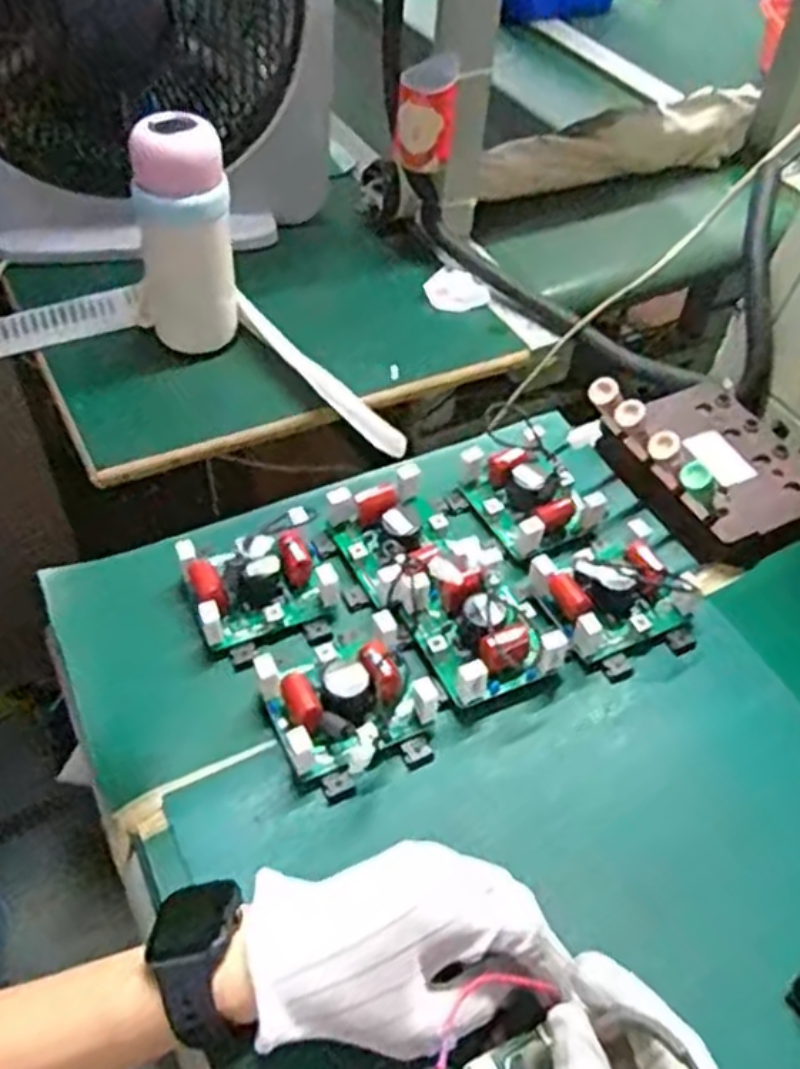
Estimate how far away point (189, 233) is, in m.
0.688
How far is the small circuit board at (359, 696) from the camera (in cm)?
51.9
